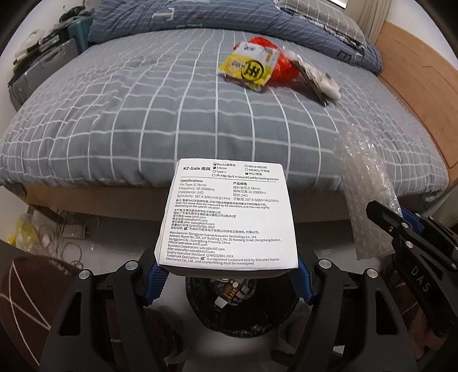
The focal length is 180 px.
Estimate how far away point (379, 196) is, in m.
0.120
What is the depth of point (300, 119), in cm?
23.1
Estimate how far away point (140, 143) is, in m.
0.198
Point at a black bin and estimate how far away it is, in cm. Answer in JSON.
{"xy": [240, 312], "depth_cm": 41.6}
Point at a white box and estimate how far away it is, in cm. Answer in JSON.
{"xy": [229, 217], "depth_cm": 8.8}
